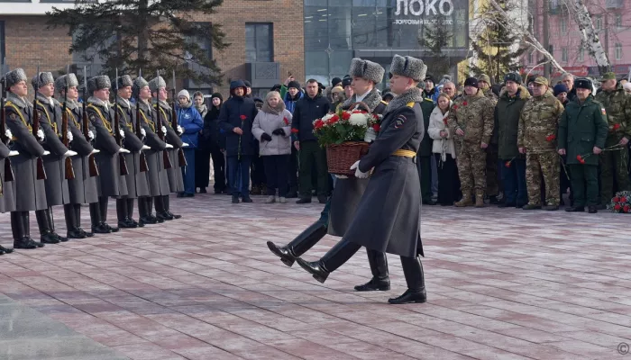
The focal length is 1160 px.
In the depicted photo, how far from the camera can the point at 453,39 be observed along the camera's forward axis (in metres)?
51.5

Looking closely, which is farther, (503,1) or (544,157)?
(503,1)

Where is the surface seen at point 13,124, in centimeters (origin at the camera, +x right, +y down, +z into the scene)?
(-314, -58, 1207)

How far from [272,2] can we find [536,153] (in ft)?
119

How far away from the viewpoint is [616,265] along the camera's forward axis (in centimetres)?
1047

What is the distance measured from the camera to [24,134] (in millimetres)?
12094

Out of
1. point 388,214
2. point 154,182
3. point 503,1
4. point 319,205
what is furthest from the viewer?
point 503,1

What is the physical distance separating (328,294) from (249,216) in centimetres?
696

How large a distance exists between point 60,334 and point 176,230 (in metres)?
6.77

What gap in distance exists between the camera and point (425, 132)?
57.0 ft

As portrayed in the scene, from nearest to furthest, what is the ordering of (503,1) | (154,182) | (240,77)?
(154,182) < (503,1) < (240,77)

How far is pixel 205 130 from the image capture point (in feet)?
68.3

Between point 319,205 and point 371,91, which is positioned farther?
point 319,205

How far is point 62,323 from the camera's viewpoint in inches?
306

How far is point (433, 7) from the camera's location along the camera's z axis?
52438mm

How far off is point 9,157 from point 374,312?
18.0 feet

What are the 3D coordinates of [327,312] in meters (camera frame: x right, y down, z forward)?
(0.09, 0.93, 8.16)

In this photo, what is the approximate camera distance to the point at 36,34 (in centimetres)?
4906

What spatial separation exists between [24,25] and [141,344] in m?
44.2

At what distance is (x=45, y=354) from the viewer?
675cm

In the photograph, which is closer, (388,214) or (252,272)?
(388,214)

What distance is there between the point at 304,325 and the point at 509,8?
77.1 feet

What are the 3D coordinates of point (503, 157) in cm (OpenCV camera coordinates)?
(267, -33, 1650)
